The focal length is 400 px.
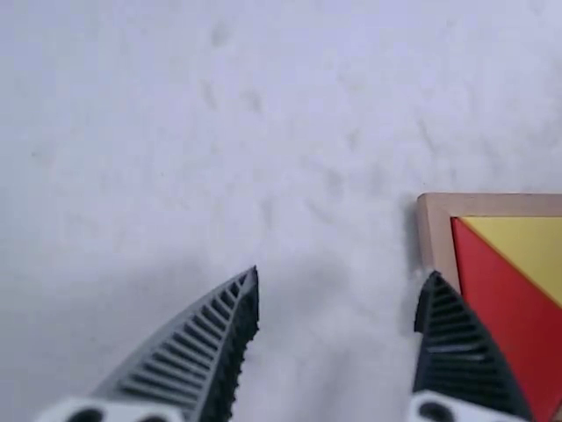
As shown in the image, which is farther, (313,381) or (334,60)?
(334,60)

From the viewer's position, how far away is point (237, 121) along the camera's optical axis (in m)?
0.15

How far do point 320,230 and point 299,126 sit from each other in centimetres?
4.1

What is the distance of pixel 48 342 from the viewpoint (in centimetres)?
12.8

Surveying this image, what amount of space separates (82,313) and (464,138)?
15.3 centimetres

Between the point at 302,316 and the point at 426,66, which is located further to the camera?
the point at 426,66

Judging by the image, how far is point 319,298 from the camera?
139 mm

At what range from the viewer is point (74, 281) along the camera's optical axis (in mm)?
133

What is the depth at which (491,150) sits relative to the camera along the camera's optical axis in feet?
0.52

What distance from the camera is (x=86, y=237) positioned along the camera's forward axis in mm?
137

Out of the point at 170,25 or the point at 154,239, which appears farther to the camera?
the point at 170,25

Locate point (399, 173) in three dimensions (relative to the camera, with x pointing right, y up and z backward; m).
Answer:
(0.049, 0.012, -0.152)

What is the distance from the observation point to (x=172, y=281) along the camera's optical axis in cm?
13.6

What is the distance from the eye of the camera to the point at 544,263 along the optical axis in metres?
0.14

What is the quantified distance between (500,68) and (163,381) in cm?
17.2

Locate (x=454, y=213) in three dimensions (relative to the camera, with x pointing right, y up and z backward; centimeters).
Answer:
(6.5, -0.2, -14.4)

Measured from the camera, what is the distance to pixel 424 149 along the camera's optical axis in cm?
15.5

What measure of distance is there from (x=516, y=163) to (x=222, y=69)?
0.397 feet

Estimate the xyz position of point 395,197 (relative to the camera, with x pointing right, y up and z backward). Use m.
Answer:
(0.046, 0.003, -0.150)

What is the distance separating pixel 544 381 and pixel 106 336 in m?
0.14

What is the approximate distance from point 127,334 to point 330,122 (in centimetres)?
10.5
